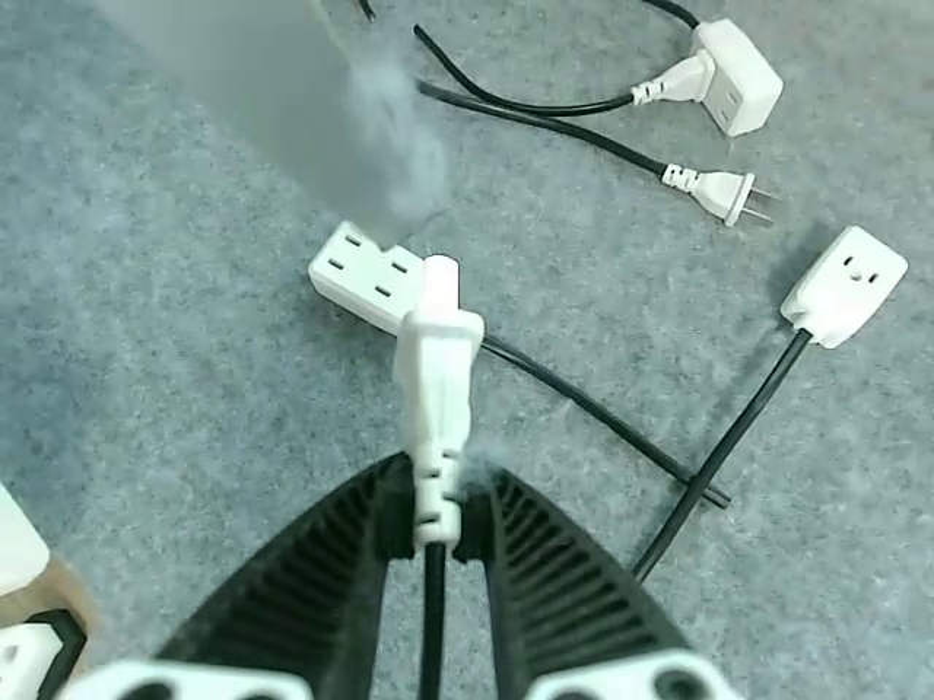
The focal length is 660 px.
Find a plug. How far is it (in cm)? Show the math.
Pixel: (844, 288)
Endpoints: (814, 263), (873, 313)
Span in the image = sqrt((873 - 814)^2 + (313 - 263)^2) = 77 px
Physical span: about 3.0 cm
Depth = focal length * physical span / span in the image = 660 * 3.0 / 77 = 25.7 cm
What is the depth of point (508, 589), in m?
0.10
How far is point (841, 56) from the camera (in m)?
0.35
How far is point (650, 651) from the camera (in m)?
0.08
